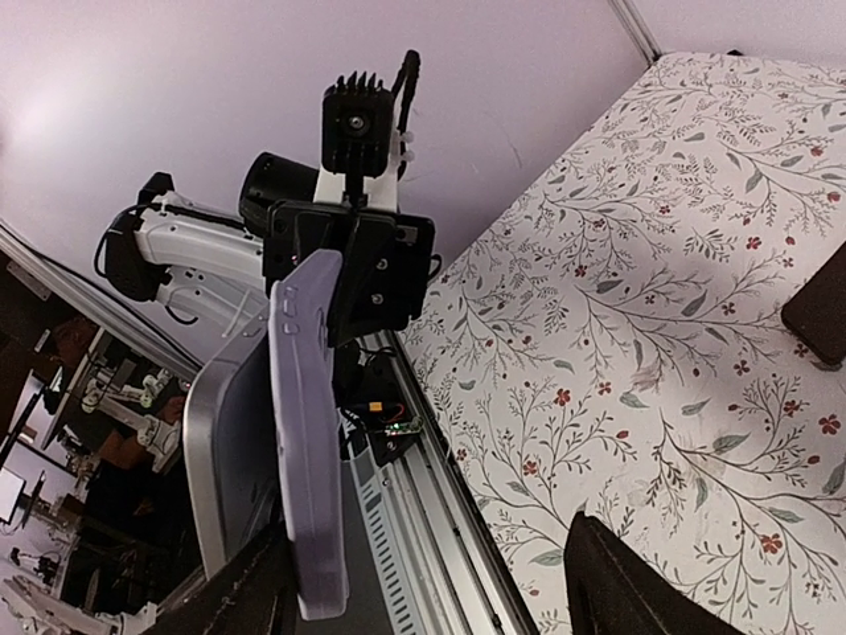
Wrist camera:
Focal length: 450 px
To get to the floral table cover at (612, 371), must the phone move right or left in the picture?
left
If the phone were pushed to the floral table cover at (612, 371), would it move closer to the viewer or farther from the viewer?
farther
